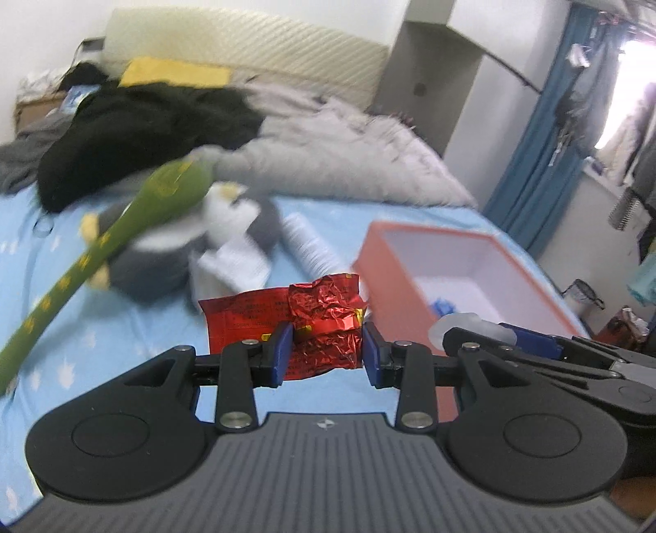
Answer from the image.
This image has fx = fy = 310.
What's the distance from my viewpoint to the pink box @ (381, 267)? Answer in a sentence.
Along the camera's viewing axis, the pink box @ (381, 267) is 0.448 meters out.

How far does the crumpled red foil packet @ (316, 324) lie from the point of view of this shot? Answer in a sentence.
The camera is separated from the crumpled red foil packet @ (316, 324) by 0.151 meters.

Estimate, in the real 3D scene, the distance from the point at (333, 361) to the crumpled red foil packet @ (316, 324). Answer in a sentence.
The 3D distance between the point at (333, 361) and the crumpled red foil packet @ (316, 324) comes to 0.020 meters.

Which object has the greater depth, the point at (518, 213) or the point at (333, 361)? Answer in a sentence.
Depth comparison of the point at (518, 213) and the point at (333, 361): the farther is the point at (518, 213).

How far is the point at (518, 267) from me, looking through this camera? Answer in a sentence.
Seen from the camera, the point at (518, 267) lies at a depth of 0.516 meters.

Measure the straight-line distance from the point at (518, 267) to the blue curtain @ (545, 135). Answer in a sentence.
distance from the point at (518, 267) to the blue curtain @ (545, 135) is roughly 2.032 meters

What's the straight distance from the point at (518, 213) over to the pink box @ (381, 267)? Answer in a sentence.
The 3D distance between the point at (518, 213) and the pink box @ (381, 267) comes to 2.185 meters.

Compared with the blue curtain @ (545, 135), is the point at (284, 258) farther from the camera? Write 1 for yes and 0 for no.
0

